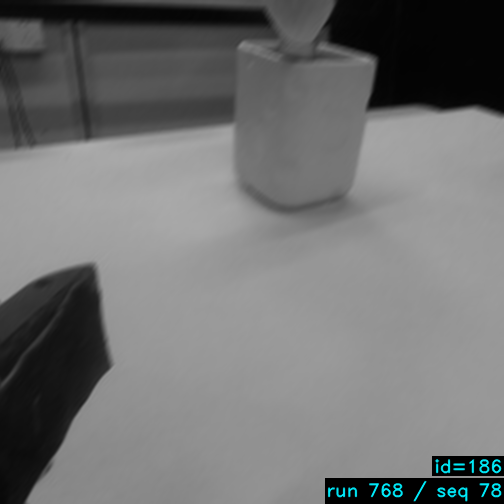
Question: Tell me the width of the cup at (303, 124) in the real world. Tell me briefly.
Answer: Around 9.7 cm, I'd say.

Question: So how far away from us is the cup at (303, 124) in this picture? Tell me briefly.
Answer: Somewhere near 31.1 cm.

